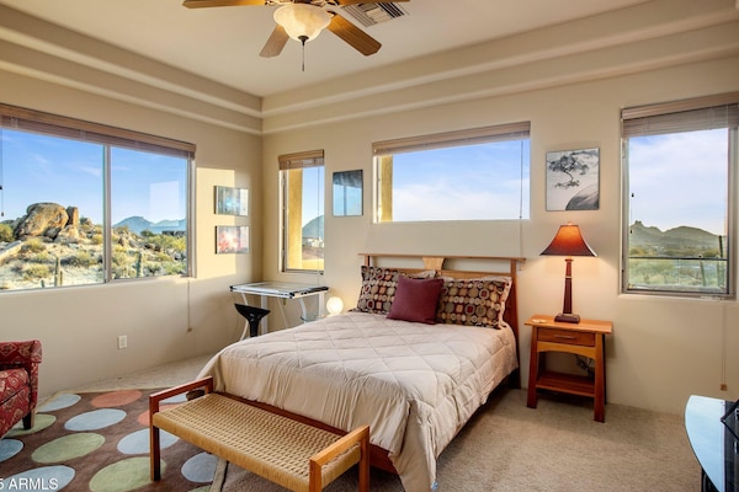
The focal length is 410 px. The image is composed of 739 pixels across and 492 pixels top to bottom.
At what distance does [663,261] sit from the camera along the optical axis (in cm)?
317

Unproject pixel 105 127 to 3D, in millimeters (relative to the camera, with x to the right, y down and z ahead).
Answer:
(-2373, -1067, 3685)

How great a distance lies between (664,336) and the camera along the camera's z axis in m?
3.06

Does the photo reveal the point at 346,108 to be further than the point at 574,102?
Yes

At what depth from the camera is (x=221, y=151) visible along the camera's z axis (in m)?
4.73

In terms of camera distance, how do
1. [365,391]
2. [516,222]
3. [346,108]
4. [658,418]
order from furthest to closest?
[346,108], [516,222], [658,418], [365,391]

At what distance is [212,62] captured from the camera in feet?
12.5

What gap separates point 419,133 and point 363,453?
3055 mm

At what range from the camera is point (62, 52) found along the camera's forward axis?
3142 millimetres

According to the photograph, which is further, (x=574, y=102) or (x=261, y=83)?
(x=261, y=83)

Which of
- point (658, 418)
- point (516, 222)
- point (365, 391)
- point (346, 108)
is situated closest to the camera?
point (365, 391)

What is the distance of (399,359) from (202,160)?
3.36 meters

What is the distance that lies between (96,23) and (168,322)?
2.70 m

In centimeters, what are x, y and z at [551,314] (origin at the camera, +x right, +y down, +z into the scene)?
(151, 57, 347)

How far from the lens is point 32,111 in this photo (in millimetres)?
3234

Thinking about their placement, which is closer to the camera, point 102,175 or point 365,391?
point 365,391

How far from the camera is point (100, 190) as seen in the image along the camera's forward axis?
375cm

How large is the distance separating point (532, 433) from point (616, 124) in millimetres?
2361

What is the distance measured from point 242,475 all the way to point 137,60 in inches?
135

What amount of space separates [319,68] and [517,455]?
3.58 m

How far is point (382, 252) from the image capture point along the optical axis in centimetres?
430

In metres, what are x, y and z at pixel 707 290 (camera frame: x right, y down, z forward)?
(2.45, 0.33, 3.04)

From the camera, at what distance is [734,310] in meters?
2.86
